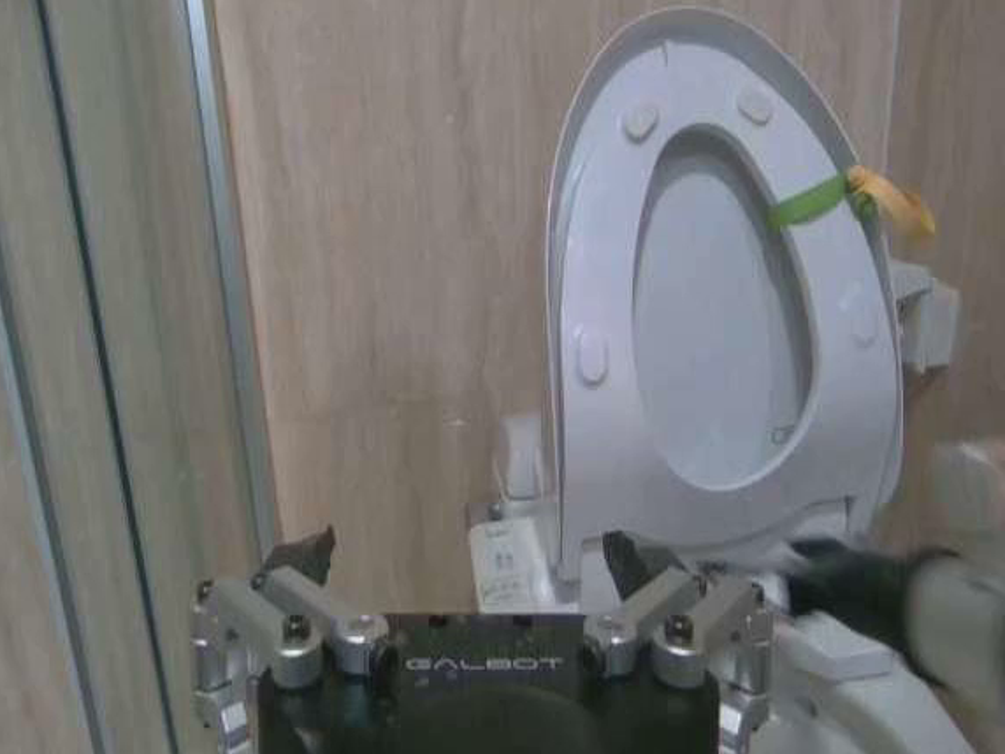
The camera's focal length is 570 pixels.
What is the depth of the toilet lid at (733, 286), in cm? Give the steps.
Actual span ≈ 37.2 cm
Endpoints: (548, 297), (886, 277)
Span in the image = √((886 − 548)² + (297 − 277)²) = 339 px
Distance = focal length × actual span ÷ span in the image = 570 × 37.2 ÷ 339 = 62.5 cm
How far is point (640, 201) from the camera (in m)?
0.624
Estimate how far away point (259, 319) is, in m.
0.934
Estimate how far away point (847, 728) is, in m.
0.647
